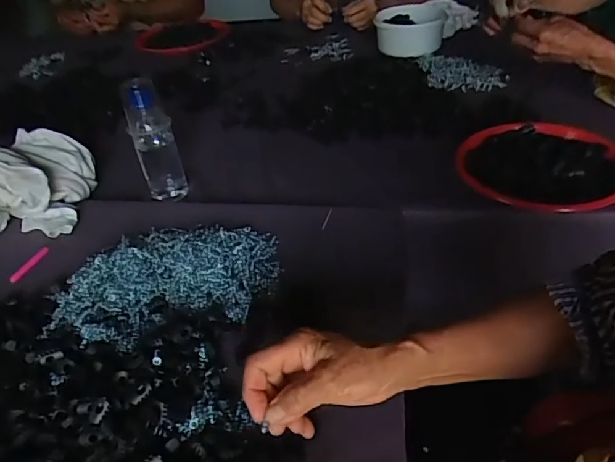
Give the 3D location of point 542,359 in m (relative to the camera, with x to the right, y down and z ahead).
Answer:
(0.192, 0.105, 0.403)

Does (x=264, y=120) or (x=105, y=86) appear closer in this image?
(x=264, y=120)

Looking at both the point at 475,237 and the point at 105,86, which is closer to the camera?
the point at 475,237

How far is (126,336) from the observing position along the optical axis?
0.516 m

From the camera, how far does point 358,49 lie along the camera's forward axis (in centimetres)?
118.2

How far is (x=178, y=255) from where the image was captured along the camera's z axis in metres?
0.602

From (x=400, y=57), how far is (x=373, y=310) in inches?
29.71

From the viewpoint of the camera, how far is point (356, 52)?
1170 mm

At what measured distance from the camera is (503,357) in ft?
1.307

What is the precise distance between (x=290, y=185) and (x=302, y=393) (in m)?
0.468

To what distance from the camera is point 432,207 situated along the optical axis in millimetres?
694

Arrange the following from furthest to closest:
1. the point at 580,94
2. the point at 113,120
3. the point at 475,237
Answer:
1. the point at 113,120
2. the point at 580,94
3. the point at 475,237

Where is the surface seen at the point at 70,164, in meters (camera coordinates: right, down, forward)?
(-0.366, -0.102, 0.743)

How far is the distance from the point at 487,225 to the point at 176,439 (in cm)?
48.5

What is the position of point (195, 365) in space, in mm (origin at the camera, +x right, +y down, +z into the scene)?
(-110, 131, 474)

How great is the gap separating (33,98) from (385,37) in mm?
819

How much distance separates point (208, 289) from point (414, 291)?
0.312 meters

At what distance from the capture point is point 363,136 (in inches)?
33.74

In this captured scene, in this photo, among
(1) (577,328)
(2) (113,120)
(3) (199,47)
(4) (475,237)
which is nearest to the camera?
(1) (577,328)

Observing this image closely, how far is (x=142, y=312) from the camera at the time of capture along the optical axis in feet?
1.809

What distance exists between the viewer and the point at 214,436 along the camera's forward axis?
41.1cm

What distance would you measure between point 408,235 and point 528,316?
0.959 ft

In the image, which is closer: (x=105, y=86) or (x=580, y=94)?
(x=580, y=94)
